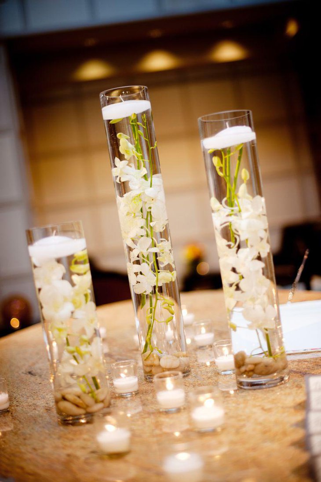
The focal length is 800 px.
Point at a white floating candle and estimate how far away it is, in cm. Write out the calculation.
Location: (55, 247)
Endpoints: (29, 251), (85, 242)
Size in the image = sqrt((85 - 29)**2 + (251 - 242)**2) = 57 px
True size ~ 8.1 cm
Depth = focal length * true size / size in the image = 800 * 8.1 / 57 = 113.7 cm
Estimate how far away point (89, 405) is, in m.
1.137
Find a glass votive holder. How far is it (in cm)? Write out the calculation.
Location: (206, 408)
Endpoints: (204, 386), (207, 431)
Size in the image = sqrt((207 - 204)**2 + (431 - 386)**2) = 45 px
True size ~ 5.8 cm
Depth = focal length * true size / size in the image = 800 * 5.8 / 45 = 103.1 cm
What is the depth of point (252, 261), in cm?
114.0
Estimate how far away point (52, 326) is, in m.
1.123
